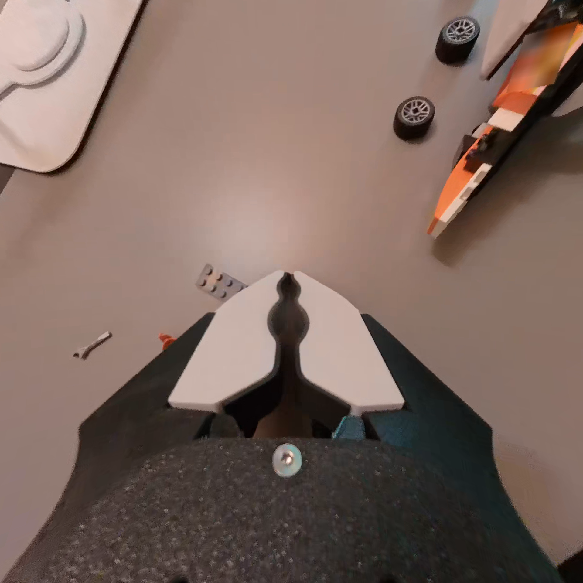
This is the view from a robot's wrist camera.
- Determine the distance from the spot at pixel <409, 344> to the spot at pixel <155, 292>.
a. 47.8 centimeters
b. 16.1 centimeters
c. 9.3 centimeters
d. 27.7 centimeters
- b
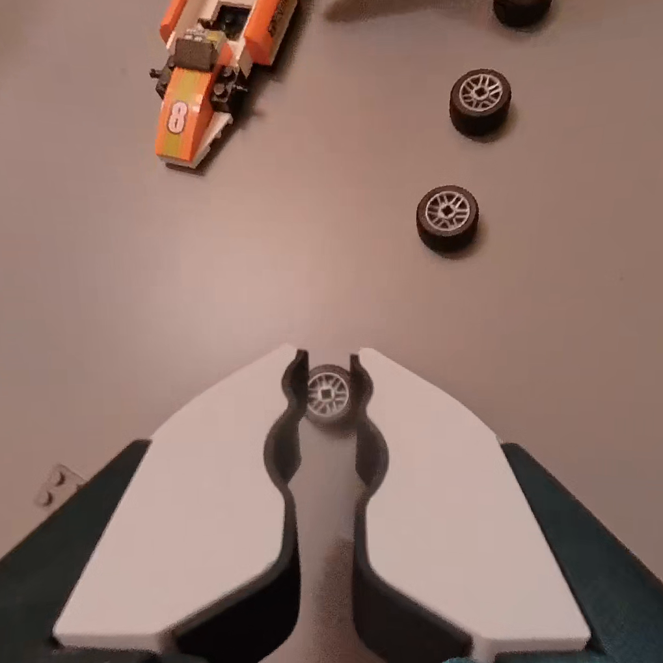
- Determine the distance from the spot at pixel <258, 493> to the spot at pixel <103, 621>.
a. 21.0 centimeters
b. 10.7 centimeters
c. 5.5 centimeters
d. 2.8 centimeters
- d
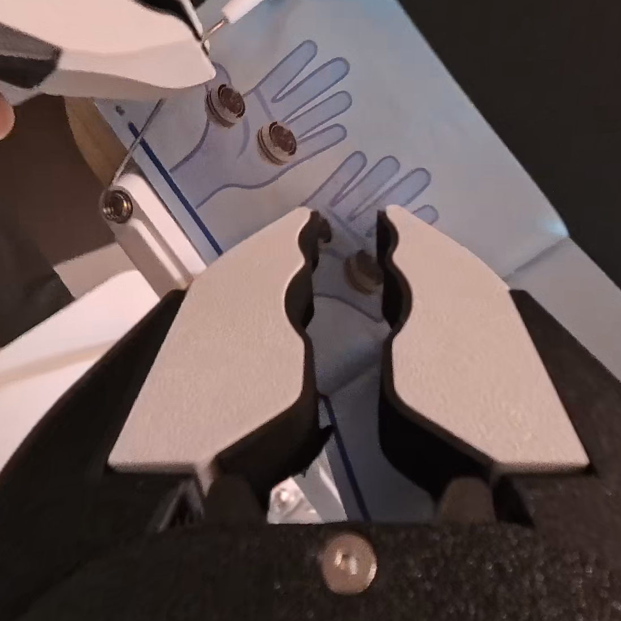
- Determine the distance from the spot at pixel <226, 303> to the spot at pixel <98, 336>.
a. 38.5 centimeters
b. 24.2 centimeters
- b
